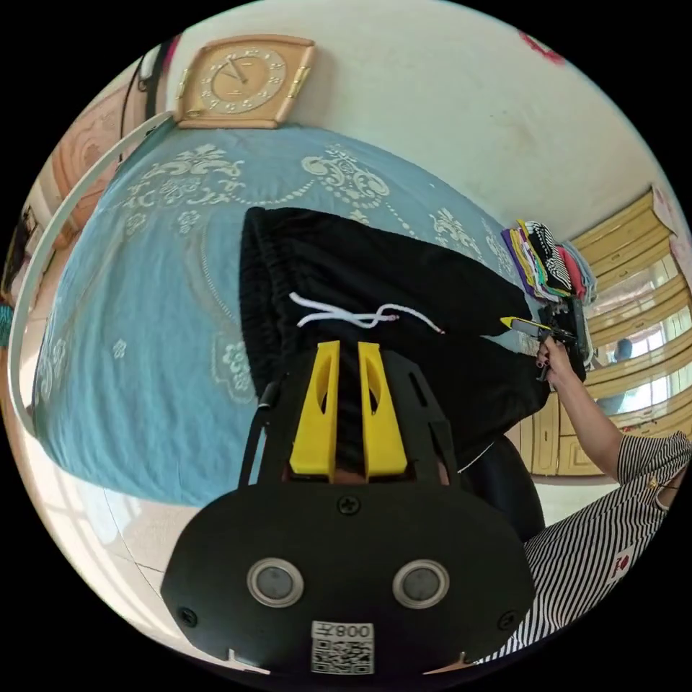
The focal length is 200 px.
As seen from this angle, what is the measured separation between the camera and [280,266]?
23.3 cm

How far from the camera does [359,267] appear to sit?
0.911 ft

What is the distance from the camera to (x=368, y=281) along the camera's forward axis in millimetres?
271

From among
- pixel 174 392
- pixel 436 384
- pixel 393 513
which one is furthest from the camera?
pixel 436 384

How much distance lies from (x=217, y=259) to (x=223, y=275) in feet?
0.095

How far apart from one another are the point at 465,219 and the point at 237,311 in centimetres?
75.7

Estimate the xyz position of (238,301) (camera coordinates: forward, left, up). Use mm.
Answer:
(211, 127, 59)

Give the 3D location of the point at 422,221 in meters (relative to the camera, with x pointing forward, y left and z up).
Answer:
(0.414, -0.177, 0.317)

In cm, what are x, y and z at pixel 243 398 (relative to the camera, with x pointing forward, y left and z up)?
(18.9, 10.9, -4.8)

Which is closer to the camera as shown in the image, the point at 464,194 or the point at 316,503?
the point at 316,503

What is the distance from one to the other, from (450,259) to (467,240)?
21.5 centimetres

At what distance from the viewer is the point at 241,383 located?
0.632 feet

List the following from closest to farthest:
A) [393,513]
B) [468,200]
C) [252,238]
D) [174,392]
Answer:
[393,513] < [174,392] < [252,238] < [468,200]

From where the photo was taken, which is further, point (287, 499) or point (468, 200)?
point (468, 200)

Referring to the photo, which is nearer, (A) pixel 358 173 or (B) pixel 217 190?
(B) pixel 217 190

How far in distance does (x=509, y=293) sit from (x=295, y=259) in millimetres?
635

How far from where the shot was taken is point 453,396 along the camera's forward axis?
0.996ft

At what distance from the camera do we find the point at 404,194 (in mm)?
418

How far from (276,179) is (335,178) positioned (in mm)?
130

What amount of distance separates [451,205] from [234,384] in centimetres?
79.4

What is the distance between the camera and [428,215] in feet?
1.431

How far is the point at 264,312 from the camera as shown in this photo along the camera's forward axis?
0.221 m

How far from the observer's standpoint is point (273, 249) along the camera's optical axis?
22.6 cm
